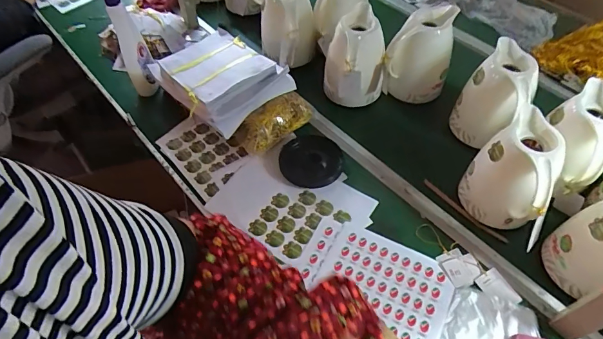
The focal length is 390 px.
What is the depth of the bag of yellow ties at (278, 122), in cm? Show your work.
Edges: (239, 144), (304, 100)
True size ≈ 18.1 cm
Apparent size = √((304 − 239)² + (144 − 100)²) = 78 px
Distance = focal length × true size / apparent size = 390 × 18.1 / 78 = 90.5 cm
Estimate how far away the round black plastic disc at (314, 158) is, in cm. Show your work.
Edges: (278, 160), (343, 160)
True size ≈ 14.7 cm
Apparent size = 343 − 278 = 65 px
Distance = focal length × true size / apparent size = 390 × 14.7 / 65 = 88.2 cm
